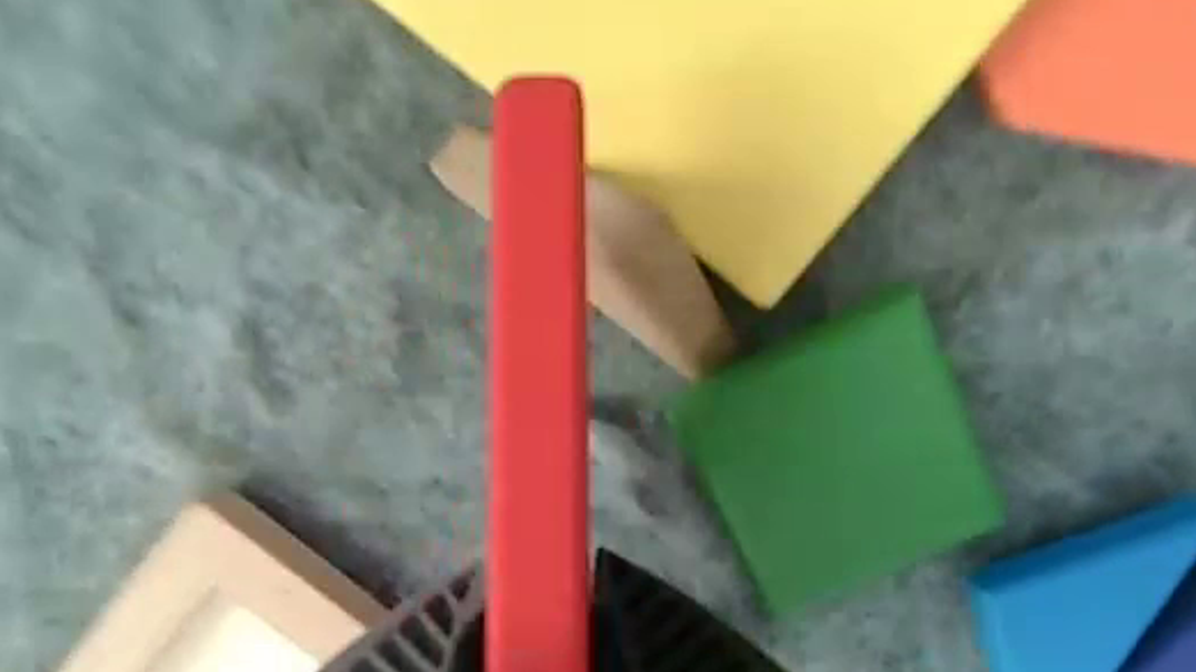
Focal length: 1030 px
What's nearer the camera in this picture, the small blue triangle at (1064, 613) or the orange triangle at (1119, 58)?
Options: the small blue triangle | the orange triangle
the orange triangle

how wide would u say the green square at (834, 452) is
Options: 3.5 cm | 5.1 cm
3.5 cm

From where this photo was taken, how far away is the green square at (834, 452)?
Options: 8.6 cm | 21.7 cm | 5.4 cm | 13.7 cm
13.7 cm

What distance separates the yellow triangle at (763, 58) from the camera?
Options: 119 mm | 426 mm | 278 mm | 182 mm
119 mm

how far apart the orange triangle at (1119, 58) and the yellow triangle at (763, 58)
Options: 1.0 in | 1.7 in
1.7 in

